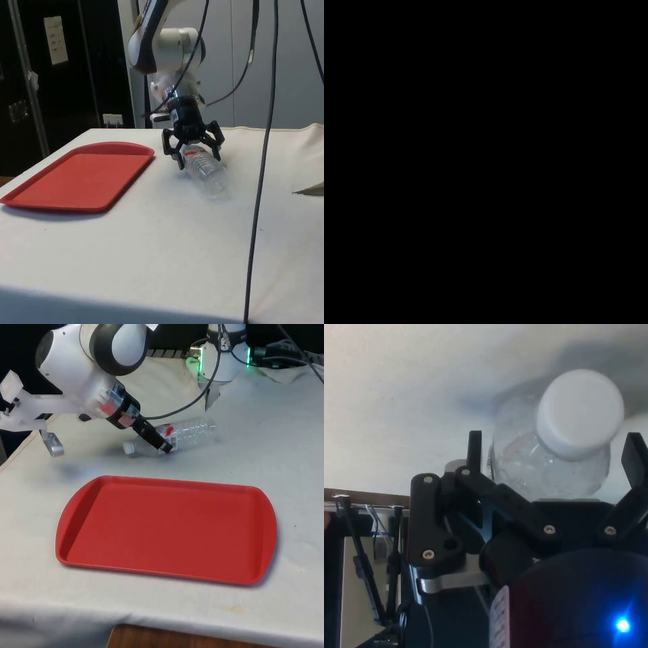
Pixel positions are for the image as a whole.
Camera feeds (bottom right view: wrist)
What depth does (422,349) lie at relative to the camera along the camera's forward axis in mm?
178

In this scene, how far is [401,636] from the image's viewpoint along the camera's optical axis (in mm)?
1043

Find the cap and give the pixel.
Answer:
(580, 412)

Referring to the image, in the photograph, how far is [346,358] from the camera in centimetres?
18.9

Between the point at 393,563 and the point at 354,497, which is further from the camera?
the point at 393,563

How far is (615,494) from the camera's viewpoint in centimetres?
59.8

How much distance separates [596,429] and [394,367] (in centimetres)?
10.0

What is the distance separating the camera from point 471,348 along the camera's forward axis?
0.17 m

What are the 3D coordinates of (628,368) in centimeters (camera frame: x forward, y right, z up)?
(18.8, 6.6, 5.4)

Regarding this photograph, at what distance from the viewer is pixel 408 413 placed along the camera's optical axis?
0.27m

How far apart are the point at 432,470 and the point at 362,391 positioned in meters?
0.23

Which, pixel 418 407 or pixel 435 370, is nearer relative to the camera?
pixel 435 370

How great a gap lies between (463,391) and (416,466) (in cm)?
22.3

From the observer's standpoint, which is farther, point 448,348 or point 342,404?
point 342,404

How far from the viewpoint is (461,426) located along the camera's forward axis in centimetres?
28.8

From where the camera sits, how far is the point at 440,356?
0.18m

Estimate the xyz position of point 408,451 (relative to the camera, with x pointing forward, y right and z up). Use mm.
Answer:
(370, -69, 30)

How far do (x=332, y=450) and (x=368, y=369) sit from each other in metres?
0.19
